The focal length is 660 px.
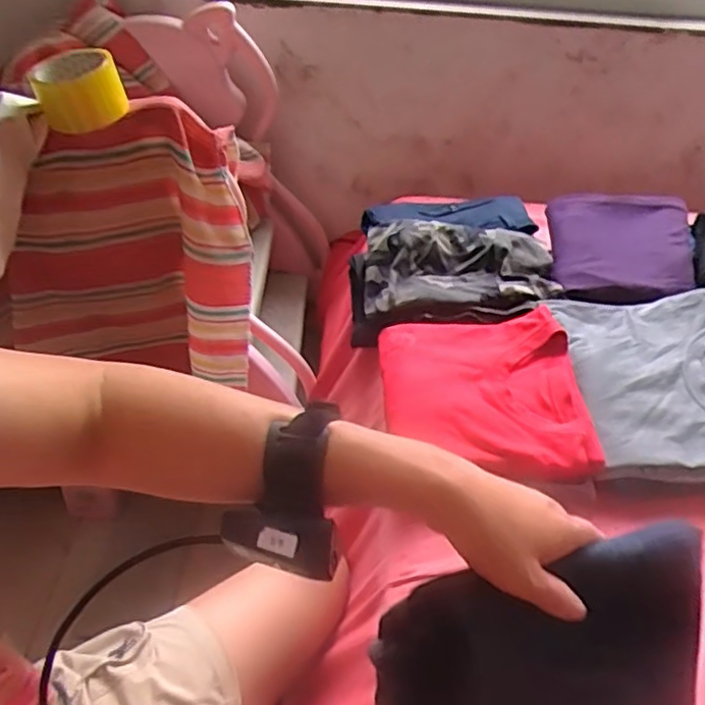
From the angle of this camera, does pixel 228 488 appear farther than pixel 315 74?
No

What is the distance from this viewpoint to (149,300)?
0.87 meters

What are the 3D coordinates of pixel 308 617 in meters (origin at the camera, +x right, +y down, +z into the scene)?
(-0.048, 0.286, 0.706)

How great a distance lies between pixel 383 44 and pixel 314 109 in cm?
18.1

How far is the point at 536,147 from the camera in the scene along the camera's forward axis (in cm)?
126.3

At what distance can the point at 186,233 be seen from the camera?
79.7 centimetres

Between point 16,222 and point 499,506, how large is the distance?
687mm

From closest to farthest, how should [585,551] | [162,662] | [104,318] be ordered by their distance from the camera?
1. [585,551]
2. [162,662]
3. [104,318]

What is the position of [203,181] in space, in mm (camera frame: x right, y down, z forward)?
(-180, -206, 790)

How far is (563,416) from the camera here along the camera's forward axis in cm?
69.3

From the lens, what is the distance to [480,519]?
37.4 centimetres

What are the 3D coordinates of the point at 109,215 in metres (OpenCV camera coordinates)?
(-0.296, -0.167, 0.797)

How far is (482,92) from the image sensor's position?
3.824ft

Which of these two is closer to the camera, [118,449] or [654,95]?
[118,449]

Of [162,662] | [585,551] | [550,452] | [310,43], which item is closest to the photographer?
[585,551]

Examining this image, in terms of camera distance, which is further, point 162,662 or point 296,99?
point 296,99

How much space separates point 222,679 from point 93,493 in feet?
2.69

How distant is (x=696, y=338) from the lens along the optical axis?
0.80 metres

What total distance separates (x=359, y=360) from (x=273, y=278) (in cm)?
50.7

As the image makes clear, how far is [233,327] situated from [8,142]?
0.33 metres

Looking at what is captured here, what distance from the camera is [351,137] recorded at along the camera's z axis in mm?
1253

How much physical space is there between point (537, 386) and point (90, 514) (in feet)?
3.23

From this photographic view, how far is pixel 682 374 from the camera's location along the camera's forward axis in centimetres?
76.6
